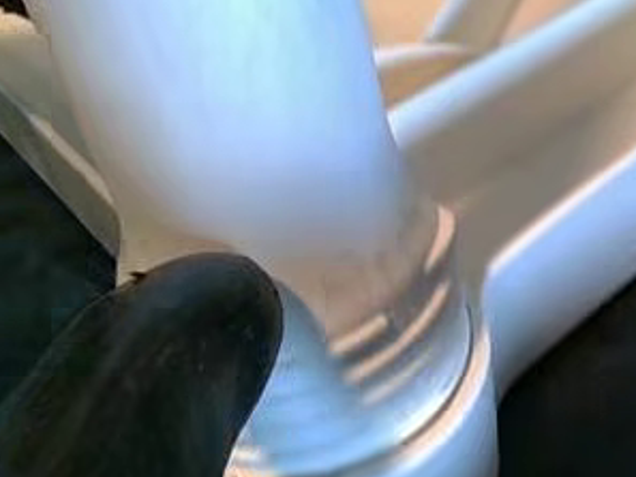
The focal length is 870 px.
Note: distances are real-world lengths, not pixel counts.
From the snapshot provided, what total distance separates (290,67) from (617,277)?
0.09 metres

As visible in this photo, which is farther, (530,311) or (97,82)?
(530,311)

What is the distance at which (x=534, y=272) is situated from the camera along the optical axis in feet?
0.45

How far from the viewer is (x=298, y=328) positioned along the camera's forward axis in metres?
0.11

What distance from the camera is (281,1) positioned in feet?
0.31

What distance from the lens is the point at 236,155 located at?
10.1 centimetres

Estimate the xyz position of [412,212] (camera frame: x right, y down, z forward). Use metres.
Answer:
(0.013, -0.003, 0.115)

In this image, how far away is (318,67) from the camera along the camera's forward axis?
3.96 inches

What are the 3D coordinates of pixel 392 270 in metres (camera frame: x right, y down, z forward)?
(0.010, 0.004, 0.113)

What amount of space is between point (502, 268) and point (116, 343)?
73 millimetres

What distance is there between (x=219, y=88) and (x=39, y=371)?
3.8 centimetres

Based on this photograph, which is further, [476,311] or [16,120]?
[16,120]

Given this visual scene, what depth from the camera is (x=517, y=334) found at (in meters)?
0.14

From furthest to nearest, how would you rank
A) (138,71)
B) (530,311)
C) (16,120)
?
(16,120)
(530,311)
(138,71)

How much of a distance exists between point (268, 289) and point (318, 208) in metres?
0.02

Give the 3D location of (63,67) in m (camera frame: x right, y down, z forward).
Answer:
(-0.027, -0.019, 0.099)

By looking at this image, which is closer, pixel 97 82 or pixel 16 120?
pixel 97 82

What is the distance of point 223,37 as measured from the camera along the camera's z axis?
0.10 meters

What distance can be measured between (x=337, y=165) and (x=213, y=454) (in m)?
0.04

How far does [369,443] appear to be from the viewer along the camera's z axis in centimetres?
11.6

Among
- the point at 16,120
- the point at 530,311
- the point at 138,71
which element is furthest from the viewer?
the point at 16,120

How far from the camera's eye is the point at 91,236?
22.1 centimetres
